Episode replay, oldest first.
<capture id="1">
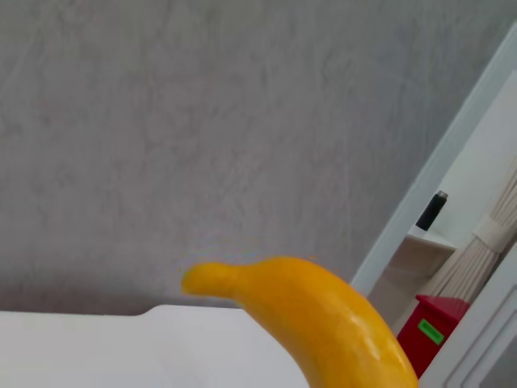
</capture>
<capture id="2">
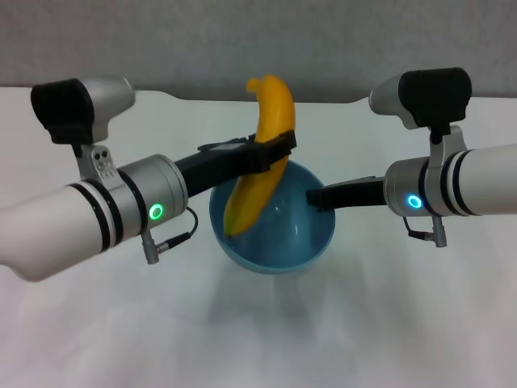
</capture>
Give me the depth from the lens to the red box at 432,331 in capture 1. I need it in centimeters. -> About 156.4 centimeters.
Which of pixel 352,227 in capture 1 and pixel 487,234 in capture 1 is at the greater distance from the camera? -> Pixel 487,234 in capture 1 lies farther out.
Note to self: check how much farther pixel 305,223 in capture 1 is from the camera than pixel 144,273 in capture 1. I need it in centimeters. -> Close to 8.6 centimeters.
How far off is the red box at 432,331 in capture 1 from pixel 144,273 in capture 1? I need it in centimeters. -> approx 126.0 centimeters
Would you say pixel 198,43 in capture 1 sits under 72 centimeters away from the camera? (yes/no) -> yes
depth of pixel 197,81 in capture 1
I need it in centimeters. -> About 46.3 centimeters.
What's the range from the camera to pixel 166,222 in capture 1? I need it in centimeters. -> The depth is 54.0 centimeters.
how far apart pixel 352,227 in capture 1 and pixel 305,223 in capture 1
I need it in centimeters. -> I get 9.0 centimeters.
